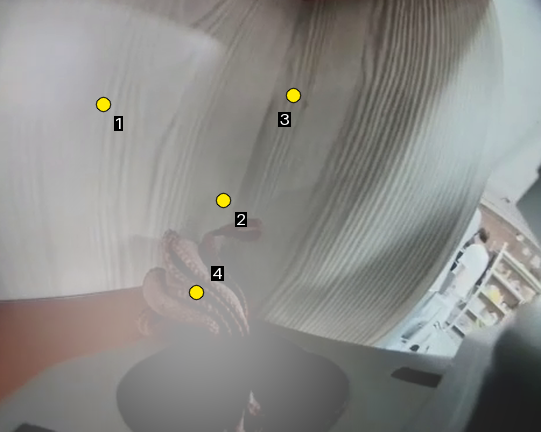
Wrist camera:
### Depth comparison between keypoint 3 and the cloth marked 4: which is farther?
keypoint 3

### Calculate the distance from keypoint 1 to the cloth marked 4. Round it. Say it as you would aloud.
eleven centimetres

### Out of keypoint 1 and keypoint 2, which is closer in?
keypoint 1

